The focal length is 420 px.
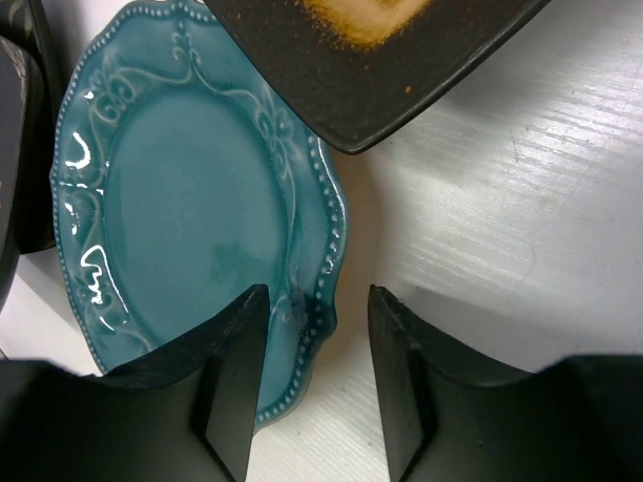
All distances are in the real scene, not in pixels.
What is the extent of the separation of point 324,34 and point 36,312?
0.364 metres

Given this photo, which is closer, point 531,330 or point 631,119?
point 631,119

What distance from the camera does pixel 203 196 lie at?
0.192 meters

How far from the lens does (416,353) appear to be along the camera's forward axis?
0.274ft

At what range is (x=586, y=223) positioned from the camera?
12.5 centimetres

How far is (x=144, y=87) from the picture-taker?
19.9cm

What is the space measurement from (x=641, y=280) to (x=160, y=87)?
0.203 metres

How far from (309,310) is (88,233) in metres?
0.164

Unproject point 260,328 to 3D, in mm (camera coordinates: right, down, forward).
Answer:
(-20, 28, 133)

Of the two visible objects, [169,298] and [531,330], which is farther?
[169,298]

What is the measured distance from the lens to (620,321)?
0.406ft

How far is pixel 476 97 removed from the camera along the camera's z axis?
138 mm

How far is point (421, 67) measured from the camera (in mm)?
103

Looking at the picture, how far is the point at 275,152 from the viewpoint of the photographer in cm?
16.0

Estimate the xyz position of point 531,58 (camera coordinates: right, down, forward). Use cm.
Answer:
(6.5, -5.7, 12.8)

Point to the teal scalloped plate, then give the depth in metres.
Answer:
(185,187), 0.198 metres
